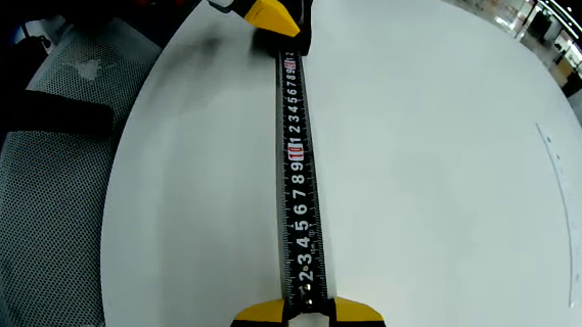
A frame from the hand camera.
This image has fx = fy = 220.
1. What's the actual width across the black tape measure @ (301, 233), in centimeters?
~2.2cm
